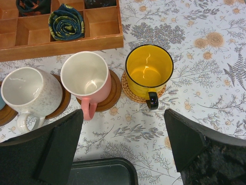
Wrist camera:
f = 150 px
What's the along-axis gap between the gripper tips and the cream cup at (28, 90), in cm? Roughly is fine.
13 centimeters
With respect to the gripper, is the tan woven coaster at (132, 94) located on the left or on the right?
right
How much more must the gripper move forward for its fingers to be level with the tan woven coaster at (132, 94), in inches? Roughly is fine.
6 inches
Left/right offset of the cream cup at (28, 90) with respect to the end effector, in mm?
left: 209 millimeters
